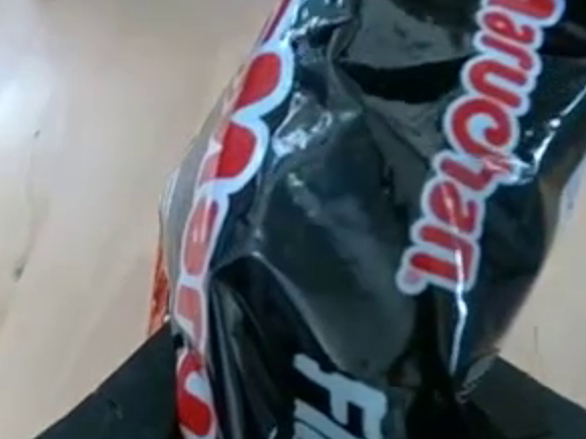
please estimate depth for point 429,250 around 2.5 inches
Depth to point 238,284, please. around 2.7 inches
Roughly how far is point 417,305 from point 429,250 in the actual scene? around 0.2 inches
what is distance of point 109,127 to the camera around 10.2 inches
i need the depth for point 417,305 around 2.5 inches
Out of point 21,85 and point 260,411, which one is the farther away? point 21,85
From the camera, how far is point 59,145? around 10.0 inches
